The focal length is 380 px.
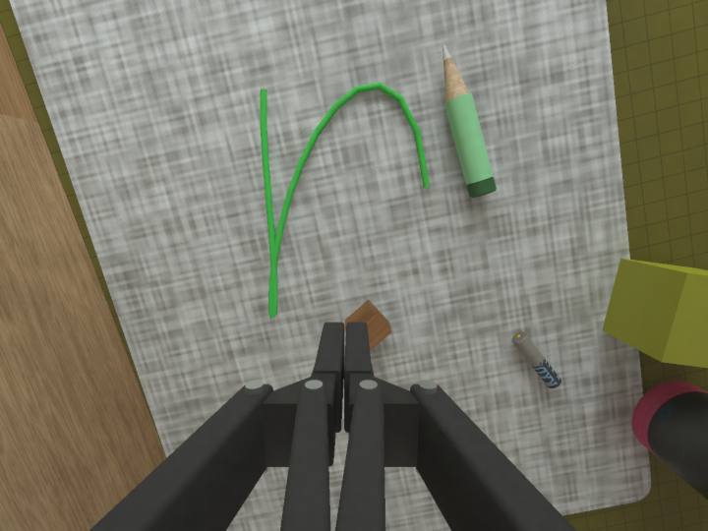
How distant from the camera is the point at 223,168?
24.3 centimetres

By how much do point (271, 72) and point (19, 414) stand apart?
1.949ft

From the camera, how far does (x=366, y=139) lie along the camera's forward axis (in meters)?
0.240

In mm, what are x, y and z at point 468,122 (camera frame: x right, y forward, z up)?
(68, 222, 85)

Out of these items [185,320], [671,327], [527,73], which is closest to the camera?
[671,327]

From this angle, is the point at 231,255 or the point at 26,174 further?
the point at 26,174

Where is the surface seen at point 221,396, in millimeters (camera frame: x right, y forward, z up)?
(-96, 271, -95)

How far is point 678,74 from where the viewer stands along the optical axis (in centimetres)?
23.5

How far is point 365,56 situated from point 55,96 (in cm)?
19.6

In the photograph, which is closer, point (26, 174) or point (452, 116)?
point (452, 116)

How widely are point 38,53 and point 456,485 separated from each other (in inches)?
12.51

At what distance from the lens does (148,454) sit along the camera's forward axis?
74.5 cm

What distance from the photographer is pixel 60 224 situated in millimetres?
669

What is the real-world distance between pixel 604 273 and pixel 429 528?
0.230 metres

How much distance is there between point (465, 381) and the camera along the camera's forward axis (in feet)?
0.882

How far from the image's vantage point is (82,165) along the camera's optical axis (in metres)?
0.243

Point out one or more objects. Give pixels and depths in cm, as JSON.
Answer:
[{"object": "block", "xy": [661, 311], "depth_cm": 21.6}, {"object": "marker", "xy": [466, 132], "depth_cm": 22.4}, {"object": "cube", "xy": [374, 323], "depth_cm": 23.9}, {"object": "battery", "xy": [536, 360], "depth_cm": 25.5}]

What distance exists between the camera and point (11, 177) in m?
0.595
